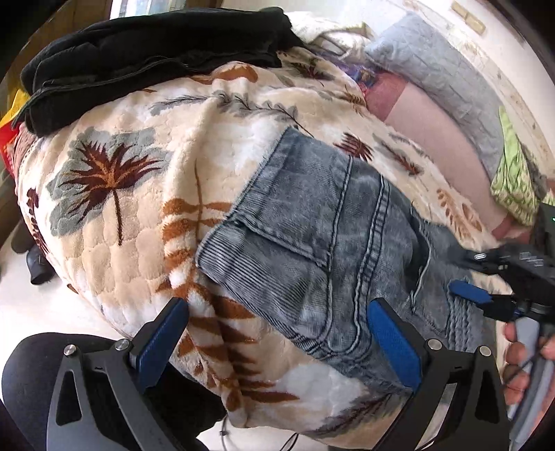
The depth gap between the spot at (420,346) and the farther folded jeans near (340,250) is 7 cm.
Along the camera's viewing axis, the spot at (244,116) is 22 cm out.
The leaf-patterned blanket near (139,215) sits 12 cm from the camera.
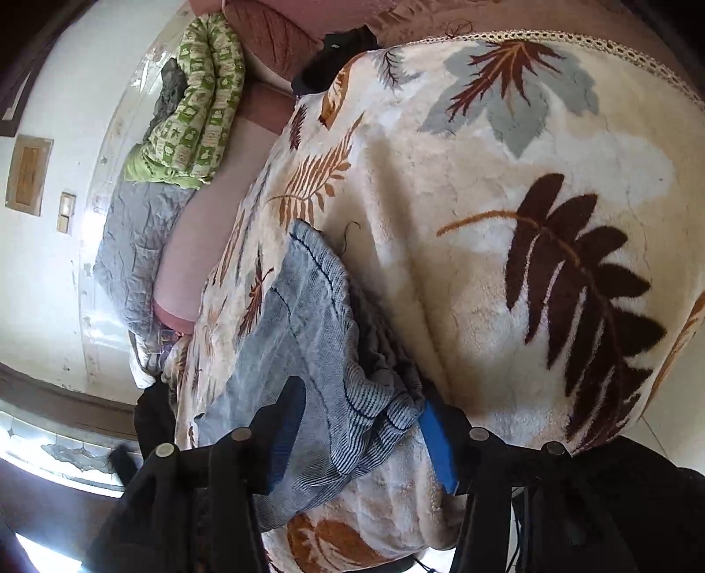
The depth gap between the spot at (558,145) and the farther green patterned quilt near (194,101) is 29 cm.
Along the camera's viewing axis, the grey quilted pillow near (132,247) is 56 cm out.
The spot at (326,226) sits 21 cm from the camera.
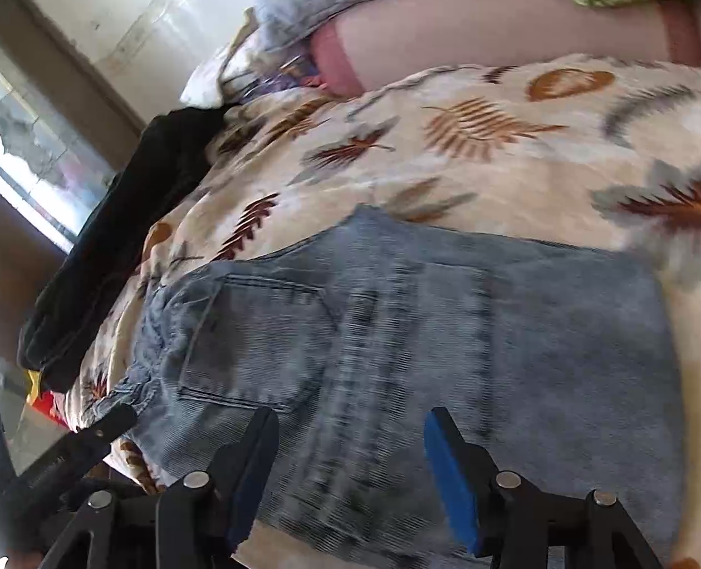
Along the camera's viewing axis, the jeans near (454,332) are 18 cm out.
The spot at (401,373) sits 18 cm from the camera.
